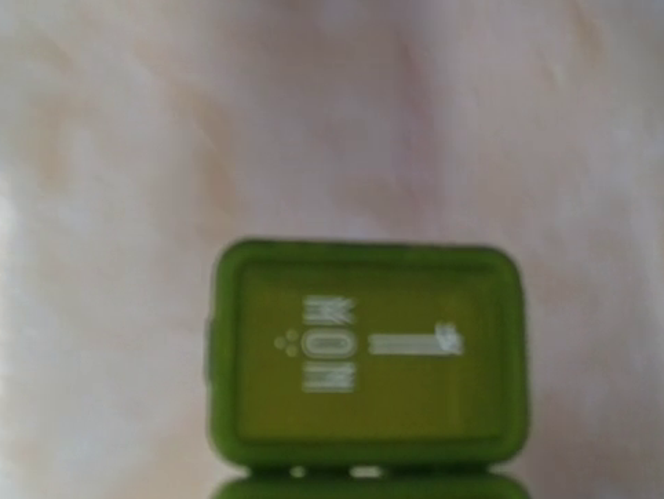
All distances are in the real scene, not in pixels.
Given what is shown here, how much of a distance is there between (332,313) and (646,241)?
0.151 meters

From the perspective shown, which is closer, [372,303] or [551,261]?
[372,303]

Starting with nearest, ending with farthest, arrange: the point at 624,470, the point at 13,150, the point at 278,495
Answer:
the point at 278,495 → the point at 624,470 → the point at 13,150

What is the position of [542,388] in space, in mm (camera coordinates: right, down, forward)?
(58, 39, 189)

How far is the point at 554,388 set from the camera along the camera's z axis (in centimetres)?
18.9

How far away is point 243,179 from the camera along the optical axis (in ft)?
0.672

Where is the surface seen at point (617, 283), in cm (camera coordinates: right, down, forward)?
(8.4, 1.0, 19.8)

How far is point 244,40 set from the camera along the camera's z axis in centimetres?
21.9

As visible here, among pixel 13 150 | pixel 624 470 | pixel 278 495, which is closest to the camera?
pixel 278 495

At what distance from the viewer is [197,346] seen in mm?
190

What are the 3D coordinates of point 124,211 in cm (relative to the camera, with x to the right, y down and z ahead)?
(-6.1, -1.1, 20.1)

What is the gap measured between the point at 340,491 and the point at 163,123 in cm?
15.4

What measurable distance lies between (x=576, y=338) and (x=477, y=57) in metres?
0.094

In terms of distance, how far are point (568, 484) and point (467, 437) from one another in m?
0.117

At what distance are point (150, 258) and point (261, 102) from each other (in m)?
0.058

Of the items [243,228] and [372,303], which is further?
[243,228]

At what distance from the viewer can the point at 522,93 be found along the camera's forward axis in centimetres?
21.6

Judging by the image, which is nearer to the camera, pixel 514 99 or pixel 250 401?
pixel 250 401

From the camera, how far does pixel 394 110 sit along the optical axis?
0.213 m

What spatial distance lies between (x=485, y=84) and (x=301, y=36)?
0.061 meters

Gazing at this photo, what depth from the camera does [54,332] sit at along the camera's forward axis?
19.0cm

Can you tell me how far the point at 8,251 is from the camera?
19.7 centimetres

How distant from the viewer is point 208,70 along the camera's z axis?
0.216 meters
